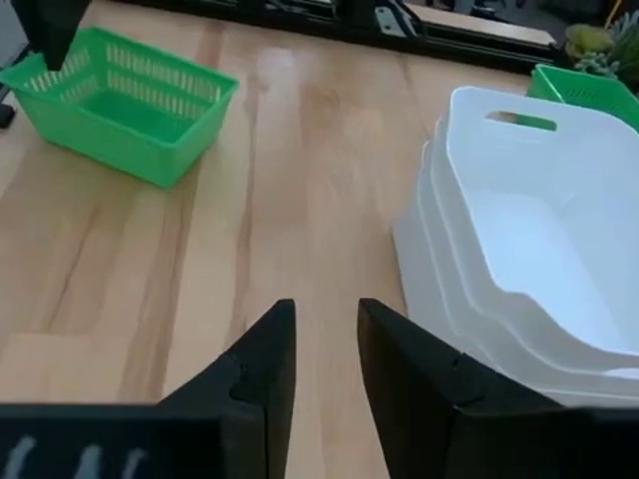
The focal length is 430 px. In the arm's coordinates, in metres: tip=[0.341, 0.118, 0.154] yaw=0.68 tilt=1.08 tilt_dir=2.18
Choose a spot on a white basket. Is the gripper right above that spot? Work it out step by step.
White basket: at (585, 254)
Spot straight below the gripper: (268, 474)
Gap right in the image ≈ 0.225 m
Gap up in the image ≈ 0.142 m
Image right, in the arm's axes = (cos(yaw), sin(yaw)) = (cos(0.68), sin(0.68)) = (0.778, 0.629)
Image up, in the arm's axes = (-sin(yaw), cos(yaw)) = (-0.629, 0.778)
Move = gap right * image right + gap up * image up = 0.225 * (0.778, 0.629) + 0.142 * (-0.629, 0.778) = (0.086, 0.252) m
New position = tip + move = (0.341, 0.118) + (0.086, 0.252) = (0.427, 0.370) m
Distance to move = sqrt(0.086^2 + 0.252^2) = 0.266 m
Lined up (within 0.02 m)? 0.266 >= 0.02, so no
